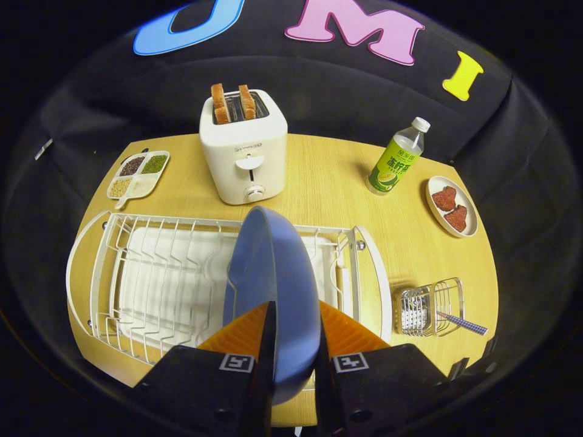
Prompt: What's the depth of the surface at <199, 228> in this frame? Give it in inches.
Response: roughly 12.2 in

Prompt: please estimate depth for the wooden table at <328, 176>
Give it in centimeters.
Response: roughly 41.9 cm

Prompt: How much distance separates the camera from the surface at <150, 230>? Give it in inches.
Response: roughly 11.5 in

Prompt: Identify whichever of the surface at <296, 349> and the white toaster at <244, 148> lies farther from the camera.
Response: the white toaster at <244, 148>

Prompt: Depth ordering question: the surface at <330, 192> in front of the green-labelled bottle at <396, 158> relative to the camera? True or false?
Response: false

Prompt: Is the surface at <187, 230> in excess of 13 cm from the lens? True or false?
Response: true

